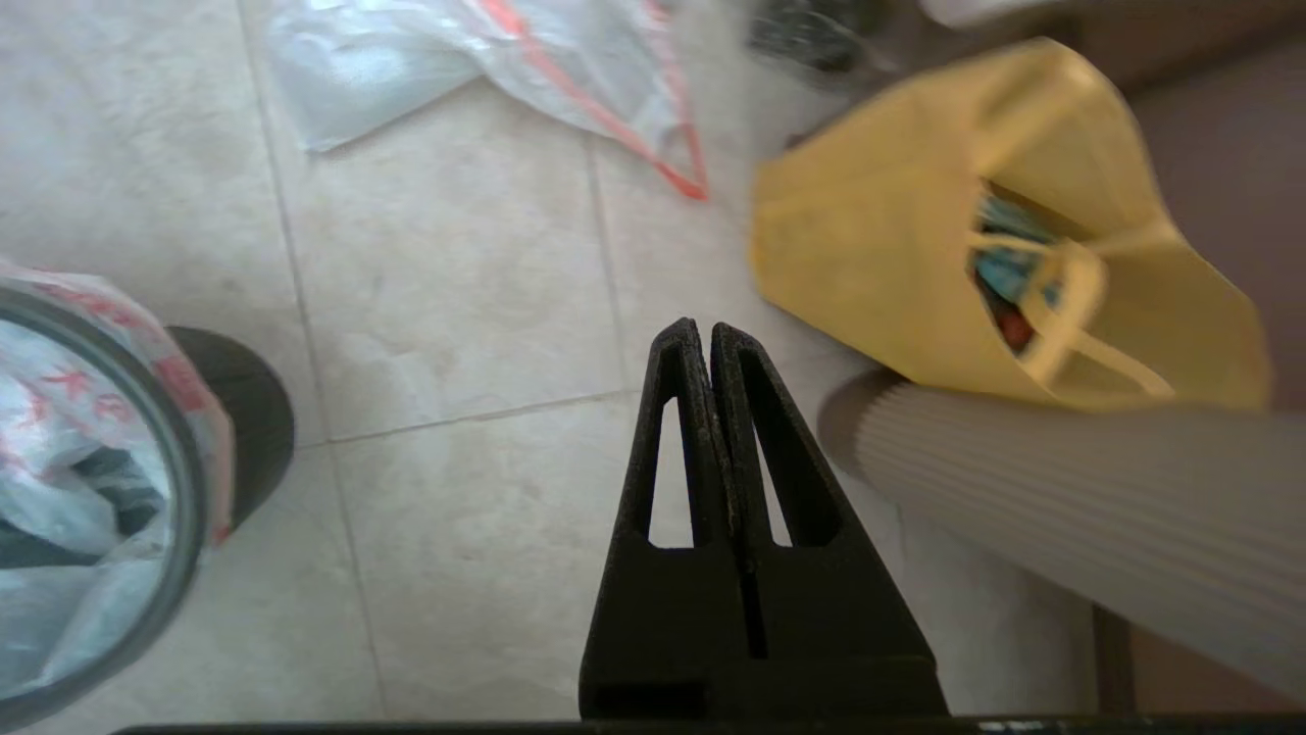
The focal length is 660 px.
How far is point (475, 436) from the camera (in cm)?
67.6
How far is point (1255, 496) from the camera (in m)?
0.329
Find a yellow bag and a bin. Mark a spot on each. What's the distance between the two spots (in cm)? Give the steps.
Yellow bag: at (898, 265), depth ~ 54.4 cm
Bin: at (254, 408), depth ~ 54.5 cm
Gap in the image plane ~ 54.9 cm
Depth gap = 54.5 - 54.4 = 0.1 cm
Distance = sqrt(gap in the image plane**2 + depth gap**2) = sqrt(54.9**2 + 0.1**2) = 54.9 cm
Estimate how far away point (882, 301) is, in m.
0.586
